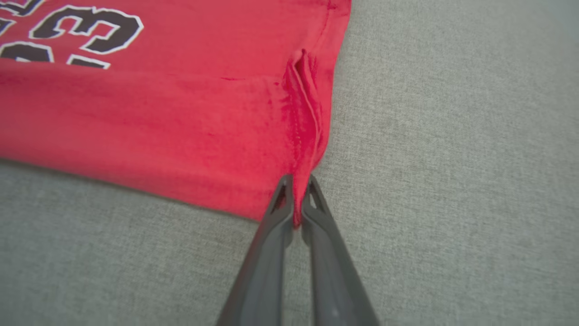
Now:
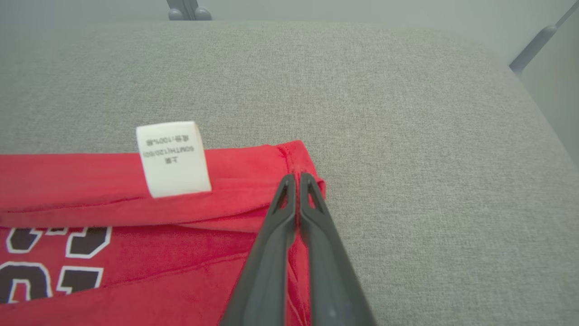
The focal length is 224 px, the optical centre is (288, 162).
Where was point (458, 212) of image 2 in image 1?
[506, 97]
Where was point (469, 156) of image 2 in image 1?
[519, 61]
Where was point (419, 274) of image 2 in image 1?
[460, 132]
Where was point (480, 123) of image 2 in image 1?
[532, 43]
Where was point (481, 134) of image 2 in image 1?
[532, 51]
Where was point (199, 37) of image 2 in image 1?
out of view
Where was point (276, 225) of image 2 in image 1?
on the gripper
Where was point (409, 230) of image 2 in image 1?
[454, 97]
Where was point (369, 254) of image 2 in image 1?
[410, 104]
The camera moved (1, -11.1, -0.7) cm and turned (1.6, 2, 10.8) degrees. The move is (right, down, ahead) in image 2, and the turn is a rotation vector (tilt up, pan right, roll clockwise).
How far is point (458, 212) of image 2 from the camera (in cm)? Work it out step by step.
Same point in image 1: (506, 97)
Lens distortion: too large to triangulate
Depth ≈ 17.1 cm
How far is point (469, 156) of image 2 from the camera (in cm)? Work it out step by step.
Same point in image 1: (519, 61)
Lens distortion: too large to triangulate
Depth ≈ 19.7 cm
